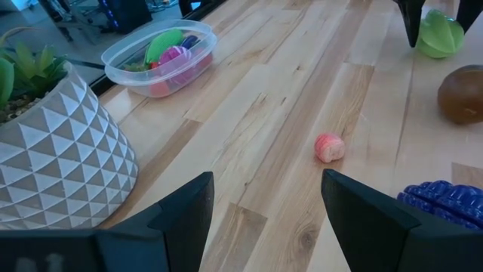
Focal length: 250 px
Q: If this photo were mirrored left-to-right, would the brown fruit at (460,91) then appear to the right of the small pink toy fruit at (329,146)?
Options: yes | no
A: no
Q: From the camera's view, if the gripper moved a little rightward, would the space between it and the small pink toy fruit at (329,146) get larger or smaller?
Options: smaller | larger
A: smaller
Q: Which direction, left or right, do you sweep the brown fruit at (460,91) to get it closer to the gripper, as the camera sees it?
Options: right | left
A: left
